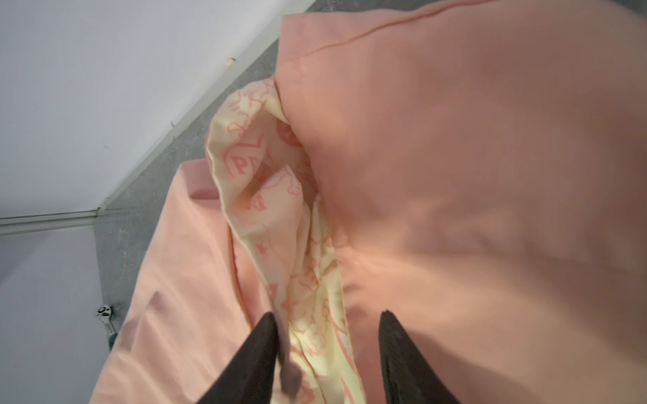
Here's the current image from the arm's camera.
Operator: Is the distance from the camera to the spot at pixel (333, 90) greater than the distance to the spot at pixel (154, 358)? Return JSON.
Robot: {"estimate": false}
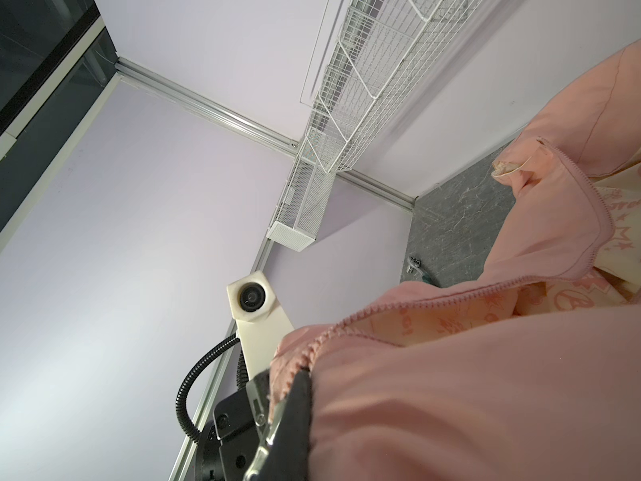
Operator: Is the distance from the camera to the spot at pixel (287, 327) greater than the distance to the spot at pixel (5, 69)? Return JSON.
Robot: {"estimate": false}
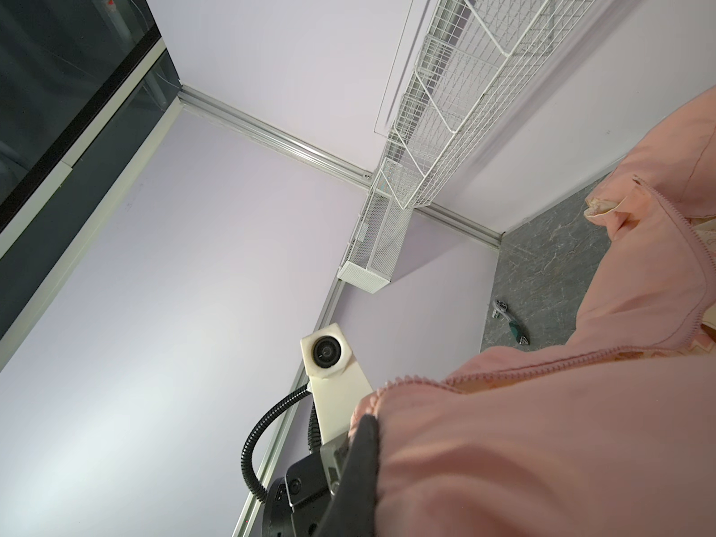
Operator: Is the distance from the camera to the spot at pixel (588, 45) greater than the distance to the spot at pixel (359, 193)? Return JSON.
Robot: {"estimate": false}
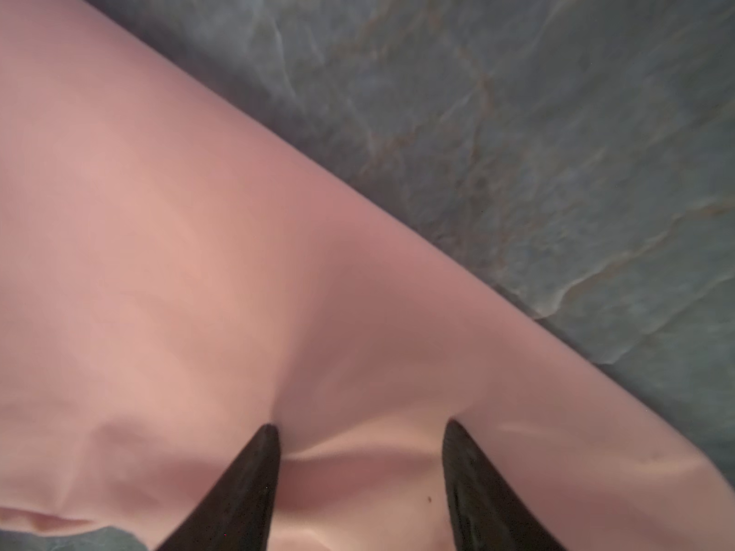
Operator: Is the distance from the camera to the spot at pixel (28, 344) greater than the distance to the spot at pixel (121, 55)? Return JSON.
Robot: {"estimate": true}
